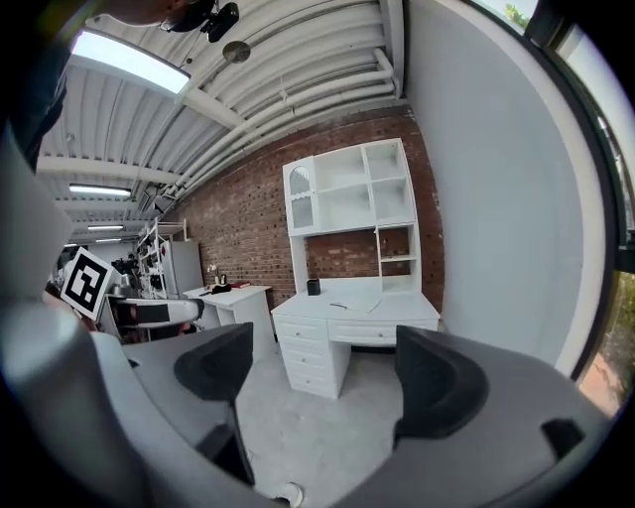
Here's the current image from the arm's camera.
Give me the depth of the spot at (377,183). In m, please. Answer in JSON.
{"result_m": 1.01}

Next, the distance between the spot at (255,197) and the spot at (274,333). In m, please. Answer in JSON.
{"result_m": 1.76}

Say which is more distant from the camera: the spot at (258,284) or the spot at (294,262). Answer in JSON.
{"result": "spot at (258,284)"}

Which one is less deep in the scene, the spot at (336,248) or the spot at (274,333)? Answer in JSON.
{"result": "spot at (336,248)"}

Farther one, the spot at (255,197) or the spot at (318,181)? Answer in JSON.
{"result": "spot at (255,197)"}

